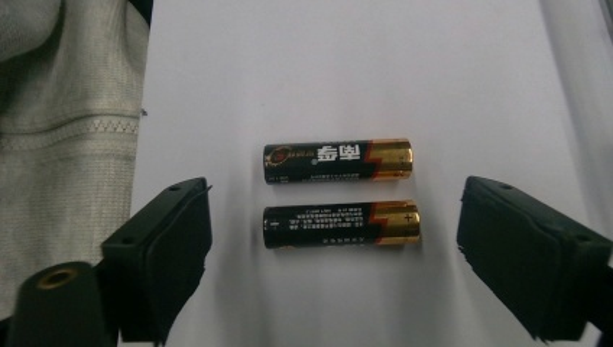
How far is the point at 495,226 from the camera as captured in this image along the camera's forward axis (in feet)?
0.245

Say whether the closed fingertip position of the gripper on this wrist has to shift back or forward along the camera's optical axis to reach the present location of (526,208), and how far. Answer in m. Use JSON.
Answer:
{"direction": "back", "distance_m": 0.045}

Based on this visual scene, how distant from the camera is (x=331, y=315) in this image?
0.343 ft

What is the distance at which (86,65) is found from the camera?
0.477 feet

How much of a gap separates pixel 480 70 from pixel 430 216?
0.063m

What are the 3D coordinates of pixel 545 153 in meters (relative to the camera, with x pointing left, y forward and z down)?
(-0.088, 0.115, -0.007)

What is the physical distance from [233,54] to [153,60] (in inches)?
1.33

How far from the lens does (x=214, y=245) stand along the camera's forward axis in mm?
111

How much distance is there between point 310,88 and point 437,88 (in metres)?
0.050

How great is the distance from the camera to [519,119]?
0.389 ft

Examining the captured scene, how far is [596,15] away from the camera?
0.128 metres

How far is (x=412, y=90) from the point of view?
0.123 metres

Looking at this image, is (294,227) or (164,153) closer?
(294,227)

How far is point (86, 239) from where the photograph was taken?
0.125 metres

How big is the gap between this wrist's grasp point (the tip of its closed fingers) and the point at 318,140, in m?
0.020

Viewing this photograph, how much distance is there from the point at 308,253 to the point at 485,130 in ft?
0.263

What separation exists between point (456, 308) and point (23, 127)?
0.633ft

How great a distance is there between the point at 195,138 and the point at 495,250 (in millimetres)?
105

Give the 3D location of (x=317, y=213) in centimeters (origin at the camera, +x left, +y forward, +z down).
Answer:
(-0.3, 9.7, 1.2)

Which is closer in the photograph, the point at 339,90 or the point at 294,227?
the point at 294,227

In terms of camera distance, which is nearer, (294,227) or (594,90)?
(294,227)

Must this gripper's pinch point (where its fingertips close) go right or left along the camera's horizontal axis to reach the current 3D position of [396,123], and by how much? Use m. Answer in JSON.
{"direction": "right", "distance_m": 0.026}

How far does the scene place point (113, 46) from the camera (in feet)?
0.497

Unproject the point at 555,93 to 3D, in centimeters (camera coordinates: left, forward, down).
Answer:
(-9.7, 12.1, -3.1)

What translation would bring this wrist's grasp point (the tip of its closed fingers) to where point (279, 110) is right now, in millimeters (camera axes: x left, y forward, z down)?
(19, 11, -31)
